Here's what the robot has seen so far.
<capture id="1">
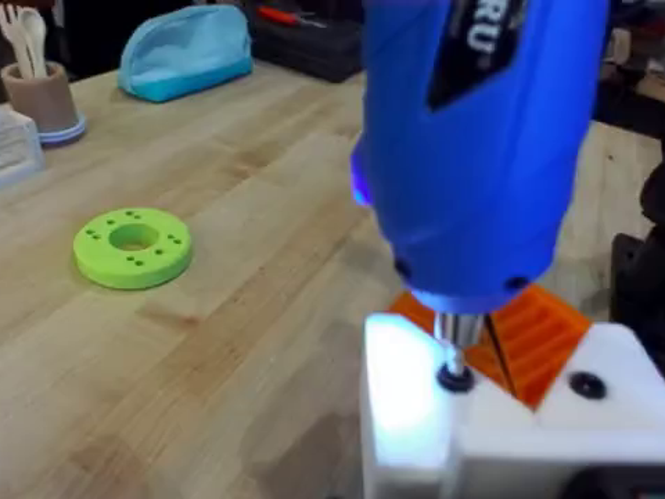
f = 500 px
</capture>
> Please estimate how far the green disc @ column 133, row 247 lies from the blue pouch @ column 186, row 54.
Just about 36.7 cm.
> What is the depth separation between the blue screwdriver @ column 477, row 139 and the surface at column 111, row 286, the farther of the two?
Roughly 29.2 cm farther from the camera.
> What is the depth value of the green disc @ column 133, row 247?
Close to 42.7 cm.
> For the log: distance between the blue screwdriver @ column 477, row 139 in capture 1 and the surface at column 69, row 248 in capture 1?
That's roughly 40.6 cm.
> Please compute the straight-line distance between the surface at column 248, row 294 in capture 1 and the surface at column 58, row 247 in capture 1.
~16.2 cm
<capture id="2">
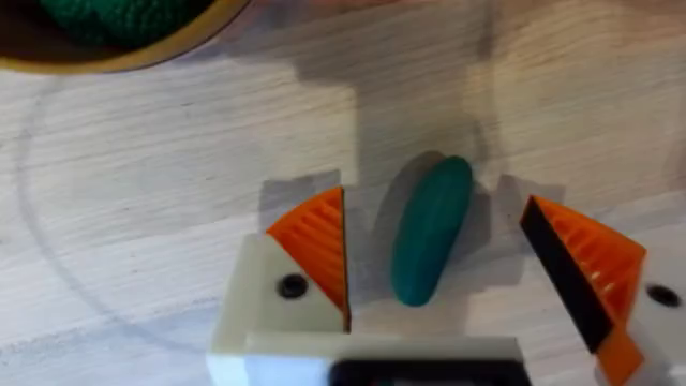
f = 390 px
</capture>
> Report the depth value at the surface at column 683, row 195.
The camera is 23.8 cm from the surface at column 683, row 195.
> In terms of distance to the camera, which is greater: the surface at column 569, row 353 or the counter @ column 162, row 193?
the surface at column 569, row 353
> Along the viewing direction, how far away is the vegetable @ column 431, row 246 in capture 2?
Depth: 20.3 cm.
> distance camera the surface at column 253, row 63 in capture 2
Maybe 19.9 cm.
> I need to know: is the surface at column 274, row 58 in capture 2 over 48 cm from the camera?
no
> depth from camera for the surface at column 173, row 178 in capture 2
Approximately 21.4 cm.
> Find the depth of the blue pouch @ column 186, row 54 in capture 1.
Roughly 68.4 cm from the viewpoint.
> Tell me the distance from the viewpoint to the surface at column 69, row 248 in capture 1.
41.8 cm.
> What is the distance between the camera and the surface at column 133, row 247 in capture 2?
Around 22.4 cm.
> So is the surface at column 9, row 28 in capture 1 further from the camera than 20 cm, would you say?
yes
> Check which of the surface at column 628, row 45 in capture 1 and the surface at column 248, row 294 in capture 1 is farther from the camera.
It would be the surface at column 628, row 45 in capture 1.
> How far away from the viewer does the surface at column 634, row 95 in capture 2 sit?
About 21.8 cm.
